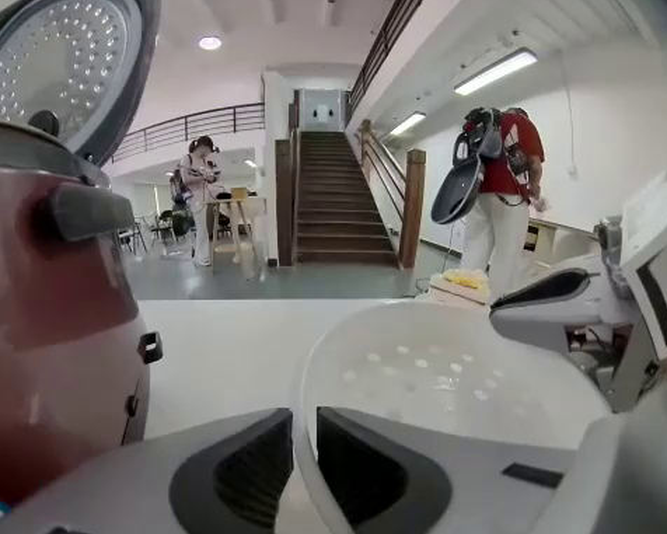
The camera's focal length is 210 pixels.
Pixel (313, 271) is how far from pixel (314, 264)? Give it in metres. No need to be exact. 0.2 meters.
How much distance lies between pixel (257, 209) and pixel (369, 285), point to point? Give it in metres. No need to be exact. 1.4 meters.
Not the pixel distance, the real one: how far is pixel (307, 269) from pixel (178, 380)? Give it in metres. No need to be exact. 2.0 meters.
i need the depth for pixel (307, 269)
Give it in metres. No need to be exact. 2.2 meters.
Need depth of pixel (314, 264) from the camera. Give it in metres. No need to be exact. 2.3 meters.
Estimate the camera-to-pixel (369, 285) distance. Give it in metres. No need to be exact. 1.9 meters.
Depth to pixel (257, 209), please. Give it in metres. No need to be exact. 2.1 meters.
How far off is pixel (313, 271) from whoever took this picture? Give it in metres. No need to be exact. 2.2 meters.
